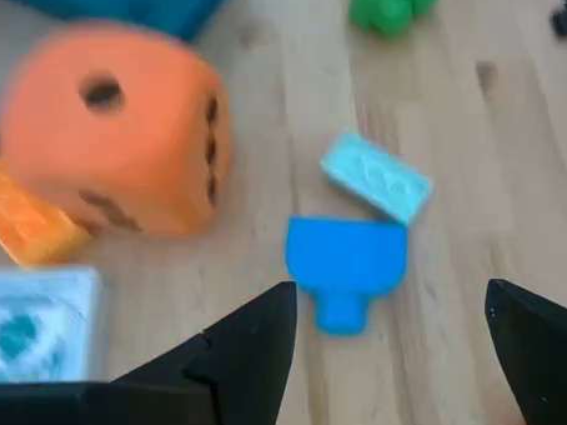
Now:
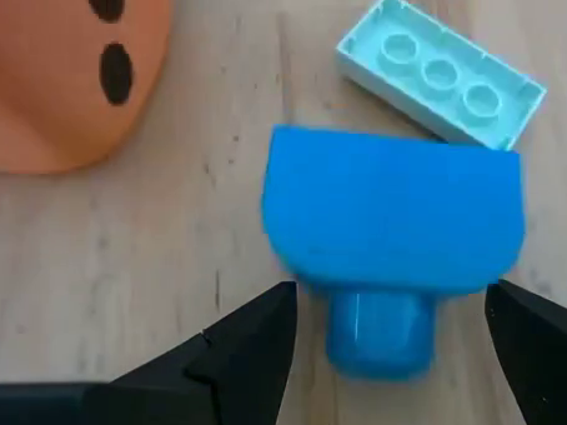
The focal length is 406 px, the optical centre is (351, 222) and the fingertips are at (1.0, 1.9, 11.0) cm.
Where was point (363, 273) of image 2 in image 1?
[332, 288]
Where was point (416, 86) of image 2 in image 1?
[364, 185]
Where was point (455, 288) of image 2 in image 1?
[373, 292]
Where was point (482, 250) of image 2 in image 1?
[385, 275]
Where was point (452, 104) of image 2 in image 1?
[383, 193]
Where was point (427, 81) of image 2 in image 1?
[369, 181]
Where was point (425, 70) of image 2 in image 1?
[368, 174]
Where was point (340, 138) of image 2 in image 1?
[323, 223]
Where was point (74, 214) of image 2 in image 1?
[186, 258]
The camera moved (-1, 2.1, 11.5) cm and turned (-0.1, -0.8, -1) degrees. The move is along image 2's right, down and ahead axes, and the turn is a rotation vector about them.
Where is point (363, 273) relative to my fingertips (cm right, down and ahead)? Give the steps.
Match in image 1: (332, 288)
Lens distortion: small
Corrected for the turn = (332, 288) rotated by (0.1, 0.8, 1) degrees = (337, 287)
Shift in x = 337 − 363 = -26 px
Pixels from centre = 337 − 351 = -14 px
Depth = (focal length × move right − pixels from centre × move ahead) / shift = (406 × (-1) − (-14) × 11.5) / (-26) = (-406 − (-161)) / (-26) = -245 / (-26) = 9.4 cm
Right of the camera = (x − centre x) × depth / focal length = (363 − 351) × 9.4 / 406 = 0.3 cm
Down from the camera = (y − centre y) × depth / focal length = (273 − 222) × 9.4 / 406 = 1.2 cm
From the fingertips = (right, down, depth) − fingertips = (0.3, 1.2, 9.4) − (1.0, 1.9, 11.0) = (-0.7, -0.7, -1.6) cm
Between the fingers? maybe
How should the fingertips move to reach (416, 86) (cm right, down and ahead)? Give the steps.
Match in image 1: (364, 185)
Lens distortion: small
Corrected for the turn = (364, 185) rotated by (0.1, 0.8, 1) degrees = (370, 185)
Shift in y = 185 − 86 = 99 px
Pixels from centre = 185 − 222 = -37 px
Depth = (focal length × move down − pixels from centre × move ahead) / shift = (406 × 2.1 − (-37) × 11.5) / 99 = (852.6 − (-425.5)) / 99 = 1278.1 / 99 = 12.9 cm
Right of the camera = (x − centre x) × depth / focal length = (416 − 351) × 12.9 / 406 = 2.1 cm
Down from the camera = (y − centre y) × depth / focal length = (86 − 222) × 12.9 / 406 = -4.3 cm
From the fingertips = (right, down, depth) − fingertips = (2.1, -4.3, 12.9) − (1.0, 1.9, 11.0) = (1.1, -6.2, 1.9) cm
Between the fingers? no
